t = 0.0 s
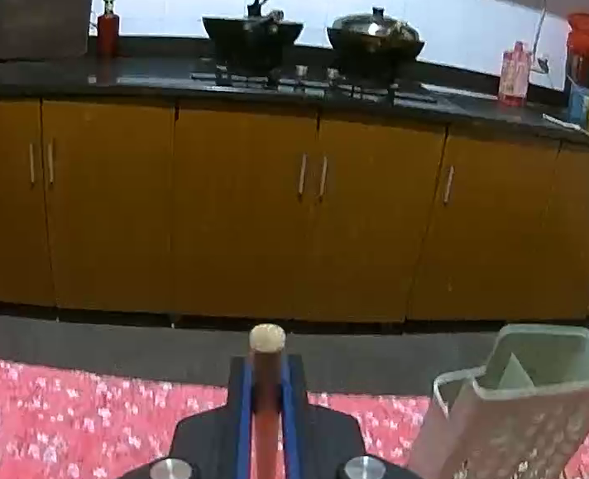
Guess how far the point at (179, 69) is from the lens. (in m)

1.49

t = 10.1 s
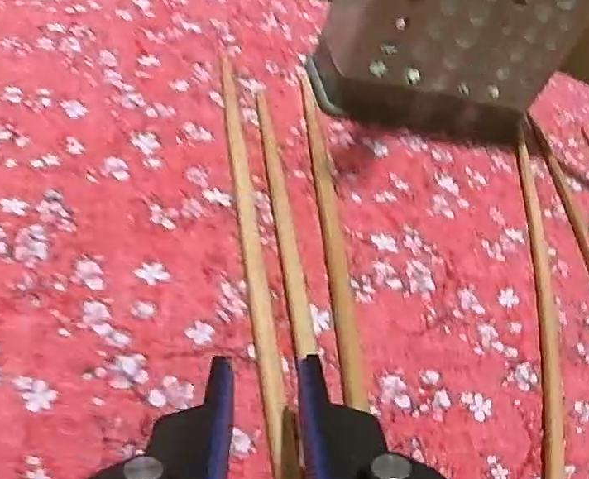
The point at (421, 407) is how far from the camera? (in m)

0.16

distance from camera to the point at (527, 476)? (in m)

0.15

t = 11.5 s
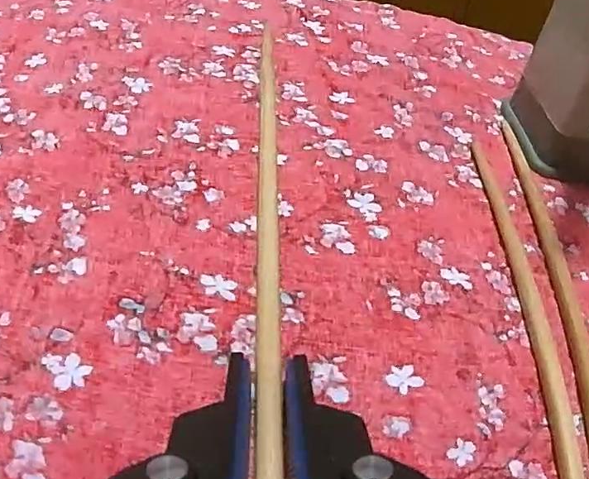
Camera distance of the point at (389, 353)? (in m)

0.14

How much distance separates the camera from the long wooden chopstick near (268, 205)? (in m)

0.16

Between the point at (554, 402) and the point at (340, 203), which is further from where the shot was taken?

point at (340, 203)

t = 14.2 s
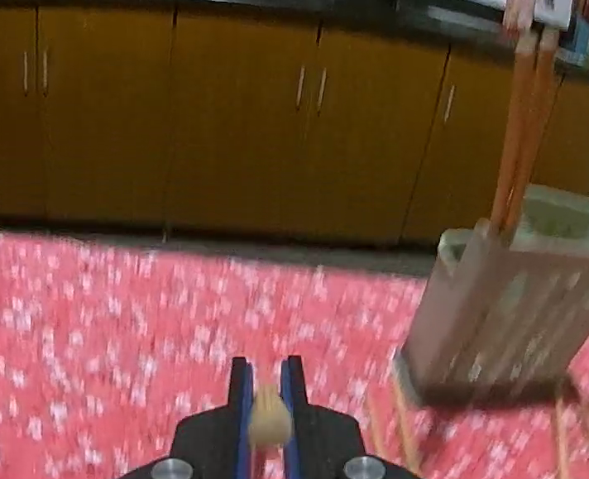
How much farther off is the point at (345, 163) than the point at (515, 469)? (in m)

1.18

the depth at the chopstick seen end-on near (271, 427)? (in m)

0.11

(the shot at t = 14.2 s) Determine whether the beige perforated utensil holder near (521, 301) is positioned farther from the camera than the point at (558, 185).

No

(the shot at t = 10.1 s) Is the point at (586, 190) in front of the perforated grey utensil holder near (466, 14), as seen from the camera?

No

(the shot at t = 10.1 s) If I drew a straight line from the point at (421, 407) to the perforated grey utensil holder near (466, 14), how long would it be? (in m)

0.17

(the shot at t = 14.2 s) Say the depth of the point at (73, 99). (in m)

1.26

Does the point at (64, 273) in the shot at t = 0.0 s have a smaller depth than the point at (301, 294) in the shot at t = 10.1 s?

No

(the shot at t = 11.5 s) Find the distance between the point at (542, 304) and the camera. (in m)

0.16

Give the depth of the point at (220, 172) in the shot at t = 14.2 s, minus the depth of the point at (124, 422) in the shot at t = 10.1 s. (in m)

1.31

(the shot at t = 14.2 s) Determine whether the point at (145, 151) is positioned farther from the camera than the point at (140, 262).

Yes

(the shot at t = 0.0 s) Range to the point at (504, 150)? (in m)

1.42

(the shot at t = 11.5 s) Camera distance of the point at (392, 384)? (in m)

0.13

